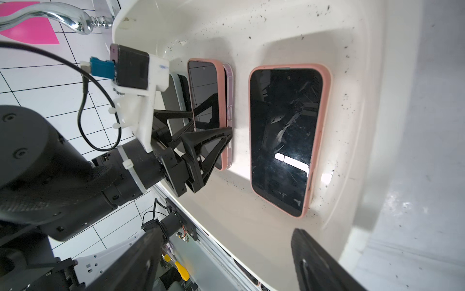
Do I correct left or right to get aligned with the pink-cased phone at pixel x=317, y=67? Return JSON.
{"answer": "right"}
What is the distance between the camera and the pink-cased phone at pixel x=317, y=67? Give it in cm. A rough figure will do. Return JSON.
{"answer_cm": 12}
